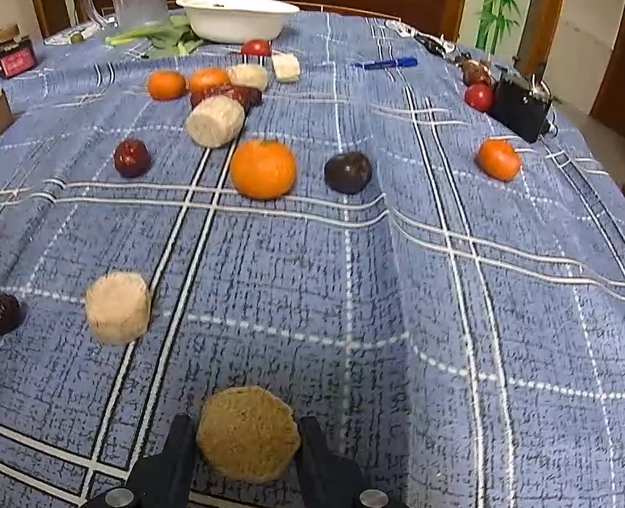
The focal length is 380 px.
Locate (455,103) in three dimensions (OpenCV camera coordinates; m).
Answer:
(0.150, -0.157, 0.345)

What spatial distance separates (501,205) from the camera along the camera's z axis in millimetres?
237

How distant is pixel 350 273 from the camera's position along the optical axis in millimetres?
175

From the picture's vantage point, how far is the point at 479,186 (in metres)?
0.247

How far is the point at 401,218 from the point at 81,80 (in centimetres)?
36.5

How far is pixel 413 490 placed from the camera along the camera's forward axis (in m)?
0.101

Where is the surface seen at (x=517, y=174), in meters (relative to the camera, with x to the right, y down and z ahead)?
(0.168, -0.071, 0.270)

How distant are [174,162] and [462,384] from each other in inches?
8.15

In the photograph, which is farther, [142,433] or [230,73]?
[230,73]

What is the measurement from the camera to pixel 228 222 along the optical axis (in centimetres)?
19.2

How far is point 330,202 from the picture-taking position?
0.690 ft

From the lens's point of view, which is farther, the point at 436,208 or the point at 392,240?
the point at 436,208

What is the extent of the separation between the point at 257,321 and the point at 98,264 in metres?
0.088

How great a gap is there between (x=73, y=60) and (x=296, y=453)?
1.853 ft

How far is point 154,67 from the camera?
338mm

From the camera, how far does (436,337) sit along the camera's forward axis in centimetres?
15.7

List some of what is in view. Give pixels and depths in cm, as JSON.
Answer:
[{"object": "red fruit", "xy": [131, 157], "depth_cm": 20.7}, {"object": "blue checked tablecloth", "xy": [431, 304], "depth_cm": 16.8}, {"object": "dark plum", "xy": [347, 171], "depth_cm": 20.8}]

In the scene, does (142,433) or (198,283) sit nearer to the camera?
(142,433)
